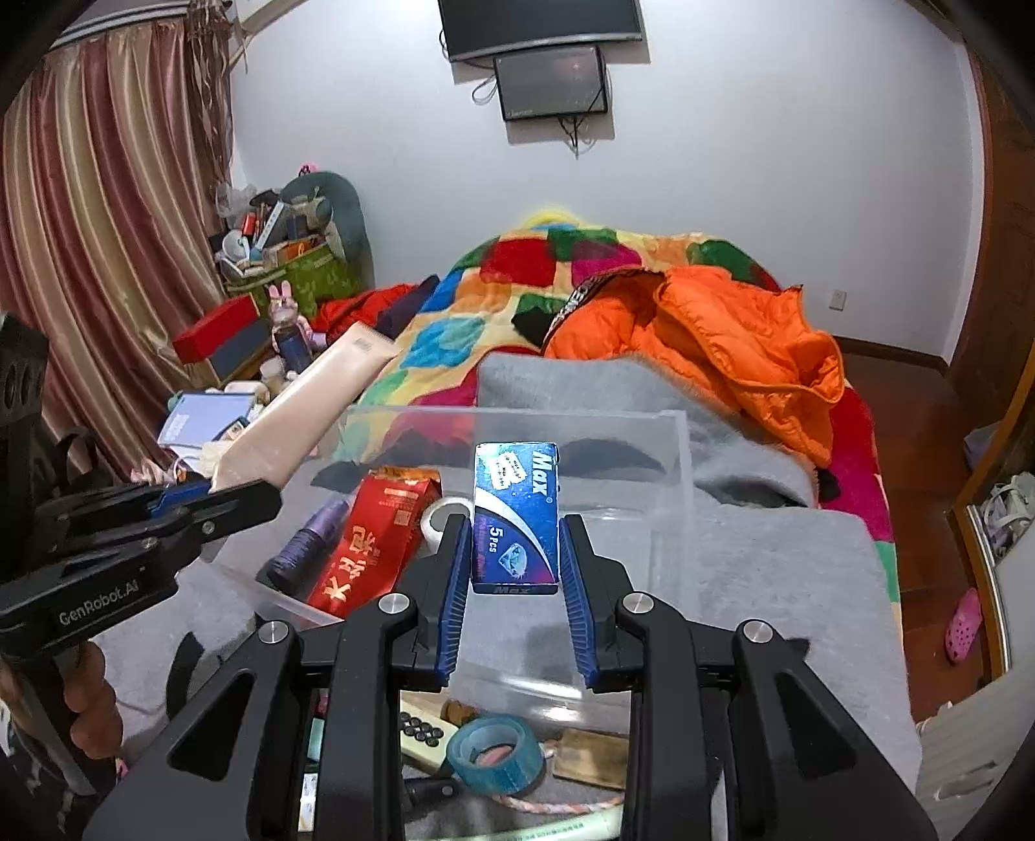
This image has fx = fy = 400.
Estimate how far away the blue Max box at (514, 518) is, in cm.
12.2
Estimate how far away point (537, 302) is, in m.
0.698
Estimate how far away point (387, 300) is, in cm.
113.4
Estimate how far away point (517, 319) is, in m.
0.655
